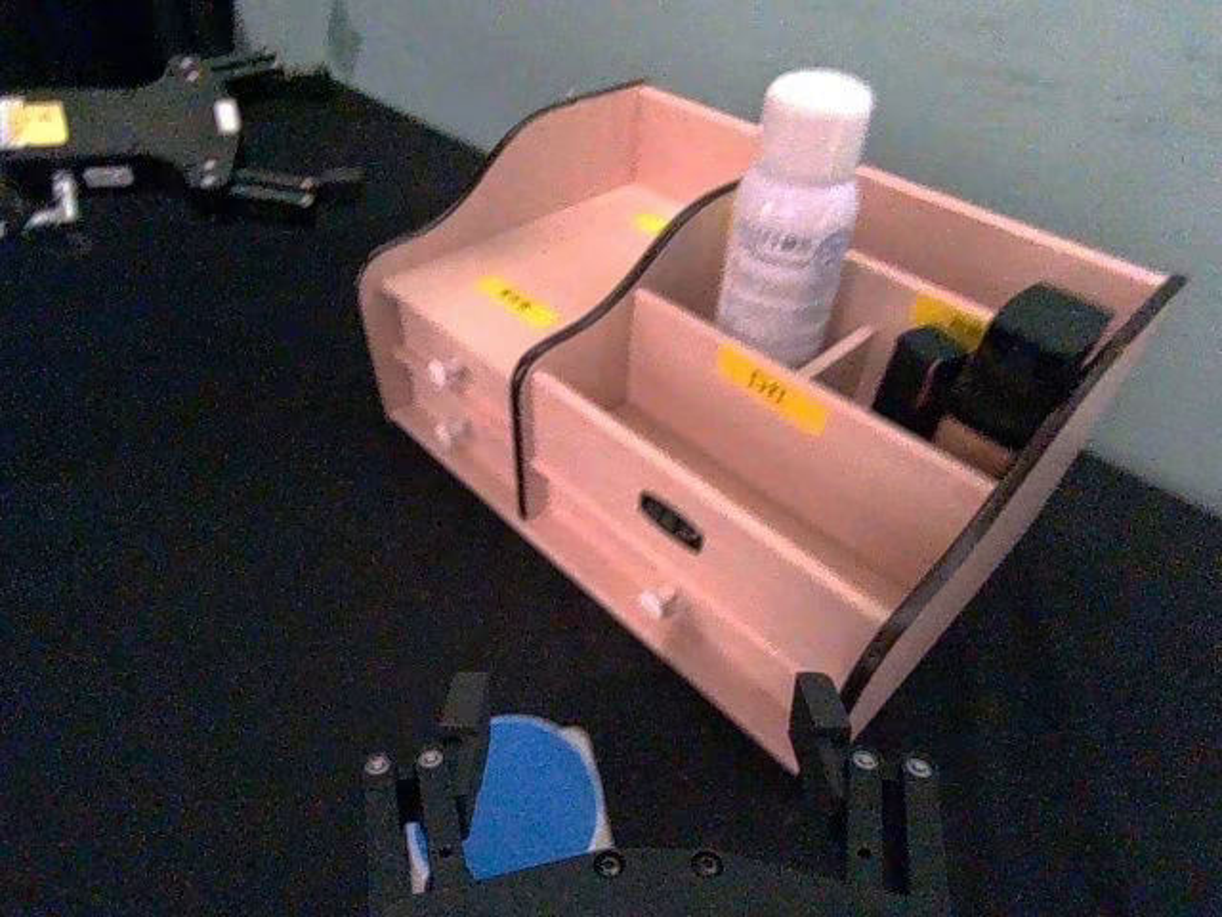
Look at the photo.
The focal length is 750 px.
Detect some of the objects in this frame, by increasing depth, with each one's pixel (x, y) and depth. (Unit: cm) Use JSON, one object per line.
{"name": "blue round object", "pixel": [537, 803], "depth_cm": 20.9}
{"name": "white bottle", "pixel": [795, 211], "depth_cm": 25.7}
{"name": "pink wooden desk organizer", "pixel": [550, 339], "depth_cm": 30.0}

